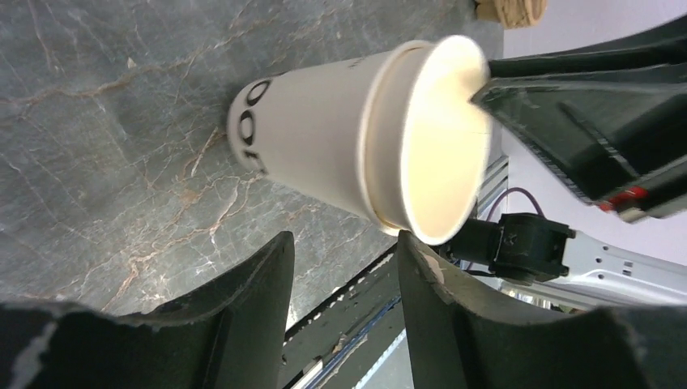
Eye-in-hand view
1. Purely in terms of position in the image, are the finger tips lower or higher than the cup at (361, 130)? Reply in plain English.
In the image, the finger tips appear lower than the cup at (361, 130).
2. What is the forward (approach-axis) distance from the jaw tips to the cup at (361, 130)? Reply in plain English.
Close to 0.8in.
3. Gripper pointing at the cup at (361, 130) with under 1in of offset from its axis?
No.
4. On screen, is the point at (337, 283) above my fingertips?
No.
